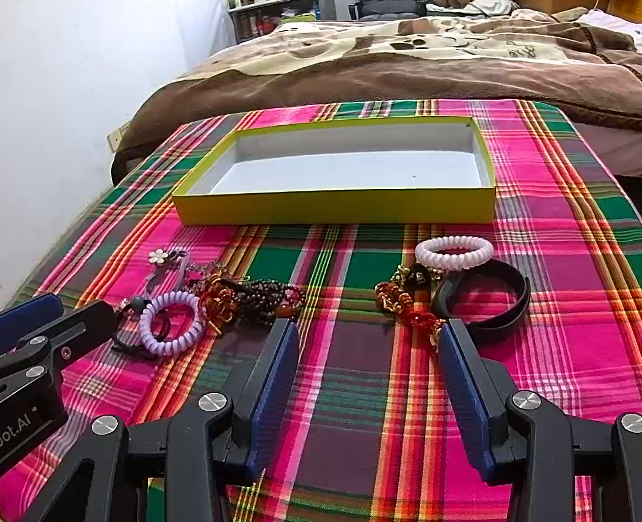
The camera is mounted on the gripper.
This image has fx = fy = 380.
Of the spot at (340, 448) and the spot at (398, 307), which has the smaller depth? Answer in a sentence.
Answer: The spot at (340, 448) is the nearer one.
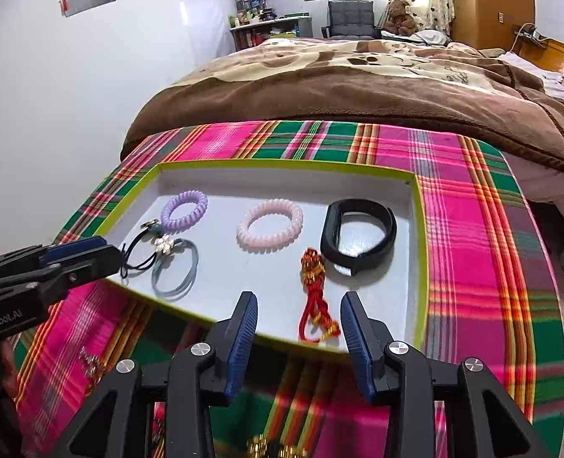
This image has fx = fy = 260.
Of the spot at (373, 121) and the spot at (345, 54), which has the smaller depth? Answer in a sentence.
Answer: The spot at (373, 121) is the nearer one.
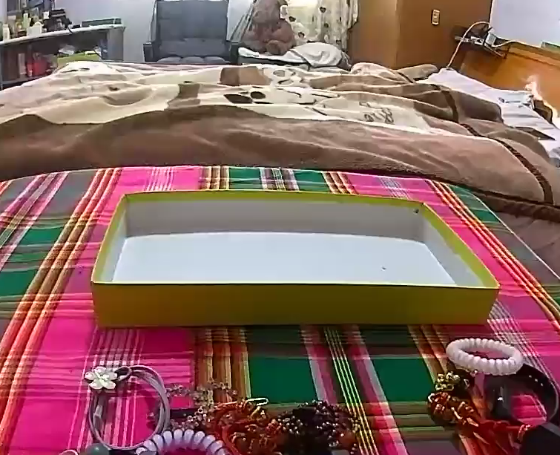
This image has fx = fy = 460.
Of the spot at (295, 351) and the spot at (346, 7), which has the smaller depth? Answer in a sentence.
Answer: The spot at (295, 351) is the nearer one.
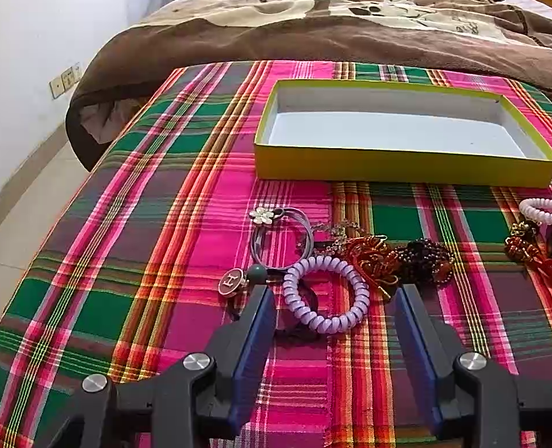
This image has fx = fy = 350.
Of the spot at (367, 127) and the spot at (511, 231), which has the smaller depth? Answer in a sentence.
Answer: The spot at (511, 231) is the nearer one.
